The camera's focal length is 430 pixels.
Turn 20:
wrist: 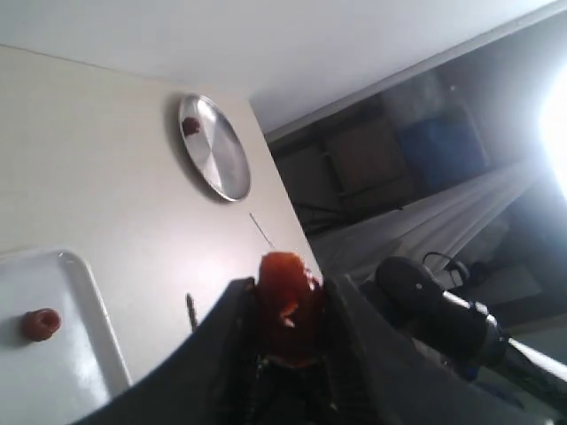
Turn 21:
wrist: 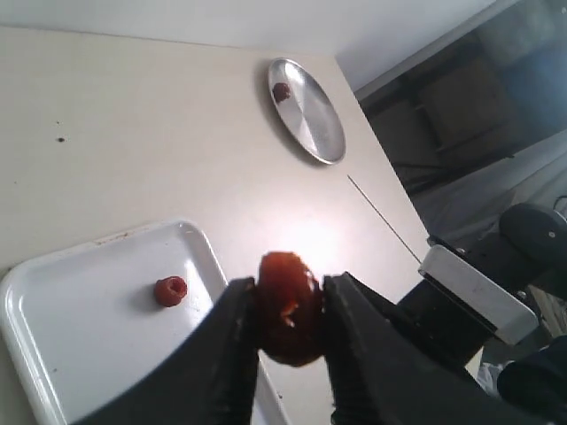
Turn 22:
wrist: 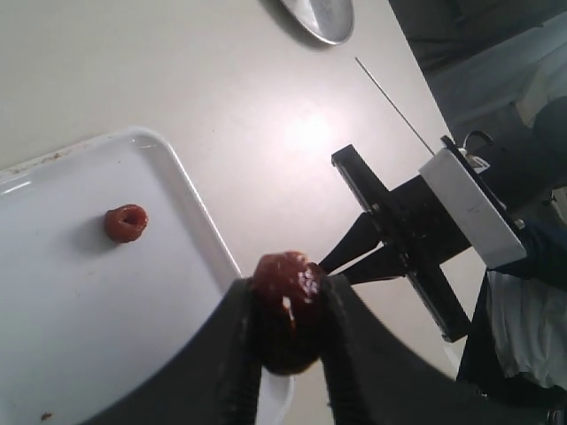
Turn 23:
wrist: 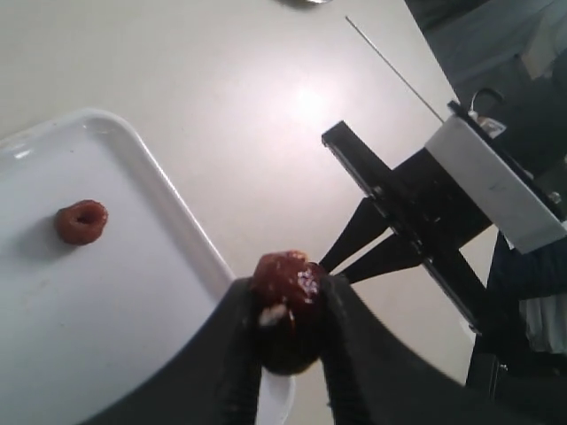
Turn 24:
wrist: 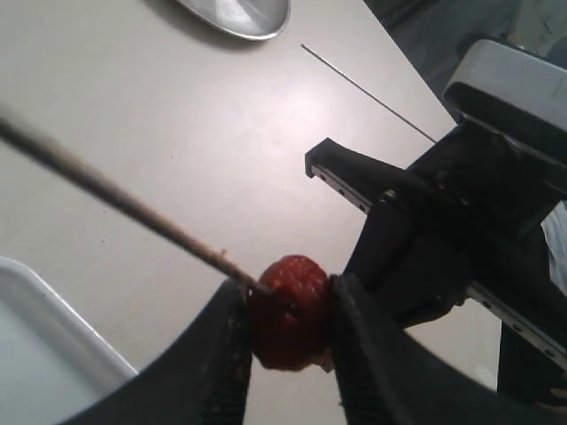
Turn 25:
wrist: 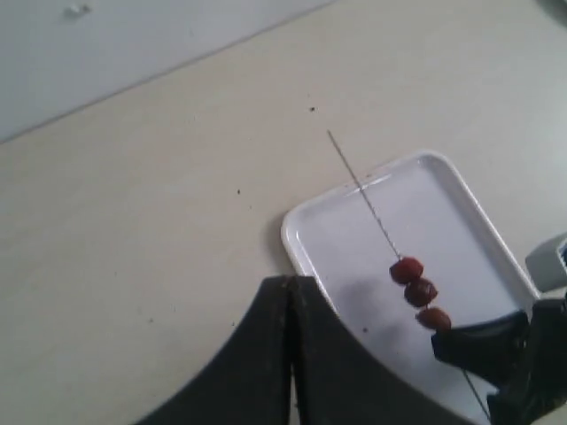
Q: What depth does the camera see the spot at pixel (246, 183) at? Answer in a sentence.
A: As far as I can tell, the spot at pixel (246, 183) is 43.9 centimetres from the camera.
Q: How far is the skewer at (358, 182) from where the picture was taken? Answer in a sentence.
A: From where the picture was taken, the skewer at (358, 182) is about 44.1 centimetres away.
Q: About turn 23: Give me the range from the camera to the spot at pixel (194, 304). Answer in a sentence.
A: From where the picture was taken, the spot at pixel (194, 304) is about 31.0 centimetres away.
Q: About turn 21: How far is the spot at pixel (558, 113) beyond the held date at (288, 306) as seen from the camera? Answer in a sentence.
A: With the held date at (288, 306) set to zero depth, the spot at pixel (558, 113) sits at 275.0 centimetres.
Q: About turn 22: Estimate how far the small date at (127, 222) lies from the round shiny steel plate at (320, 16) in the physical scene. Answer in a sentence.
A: In the real scene, the round shiny steel plate at (320, 16) and the small date at (127, 222) are separated by 43.9 centimetres, point to point.
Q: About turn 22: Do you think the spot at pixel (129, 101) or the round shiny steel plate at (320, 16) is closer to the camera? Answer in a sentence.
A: Between the spot at pixel (129, 101) and the round shiny steel plate at (320, 16), the one more in the foreground is the spot at pixel (129, 101).
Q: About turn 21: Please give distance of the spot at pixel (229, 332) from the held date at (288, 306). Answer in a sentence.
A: Going straight from the spot at pixel (229, 332) to the held date at (288, 306) covers 2.6 centimetres.
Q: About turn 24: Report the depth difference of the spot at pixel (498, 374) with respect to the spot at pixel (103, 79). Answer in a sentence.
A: Taking the spot at pixel (103, 79) as the reference, the spot at pixel (498, 374) is farther away by 20.7 centimetres.
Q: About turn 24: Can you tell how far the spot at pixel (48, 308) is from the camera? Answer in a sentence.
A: From the lens, the spot at pixel (48, 308) is about 25.2 centimetres away.
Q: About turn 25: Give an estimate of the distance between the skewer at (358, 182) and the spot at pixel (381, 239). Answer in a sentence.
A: The segment joining the skewer at (358, 182) and the spot at pixel (381, 239) has a length of 6.1 centimetres.
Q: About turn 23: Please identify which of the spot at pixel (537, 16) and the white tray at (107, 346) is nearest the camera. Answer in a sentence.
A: Of the spot at pixel (537, 16) and the white tray at (107, 346), the shallower in depth is the white tray at (107, 346).
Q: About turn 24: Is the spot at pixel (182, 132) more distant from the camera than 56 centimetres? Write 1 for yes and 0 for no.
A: 0
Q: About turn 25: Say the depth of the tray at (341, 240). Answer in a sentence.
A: As far as I can tell, the tray at (341, 240) is 42.7 centimetres from the camera.
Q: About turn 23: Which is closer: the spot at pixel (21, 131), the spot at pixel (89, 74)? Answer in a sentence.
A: The nearer to the camera, of the spot at pixel (21, 131) and the spot at pixel (89, 74), is the spot at pixel (21, 131).
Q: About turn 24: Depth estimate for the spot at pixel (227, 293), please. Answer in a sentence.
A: Relative to the camera, the spot at pixel (227, 293) sits at a depth of 10.4 centimetres.
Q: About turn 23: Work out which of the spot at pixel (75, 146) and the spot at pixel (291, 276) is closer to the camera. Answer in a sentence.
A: In the comparison between the spot at pixel (75, 146) and the spot at pixel (291, 276), the closer to the camera is the spot at pixel (291, 276).
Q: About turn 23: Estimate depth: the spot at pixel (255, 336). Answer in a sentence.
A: From where the picture was taken, the spot at pixel (255, 336) is about 10.3 centimetres away.
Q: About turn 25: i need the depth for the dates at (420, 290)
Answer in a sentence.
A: The camera is separated from the dates at (420, 290) by 38.1 centimetres.
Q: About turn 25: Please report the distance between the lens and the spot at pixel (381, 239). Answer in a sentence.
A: The spot at pixel (381, 239) lies at roughly 43.0 centimetres from the camera.
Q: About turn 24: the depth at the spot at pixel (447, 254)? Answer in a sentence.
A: The range from the camera to the spot at pixel (447, 254) is 17.0 centimetres.
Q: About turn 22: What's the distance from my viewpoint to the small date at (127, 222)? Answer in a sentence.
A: The range from the camera to the small date at (127, 222) is 30.1 centimetres.
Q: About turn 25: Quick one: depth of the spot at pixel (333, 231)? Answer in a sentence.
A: The spot at pixel (333, 231) sits 42.9 centimetres from the camera.
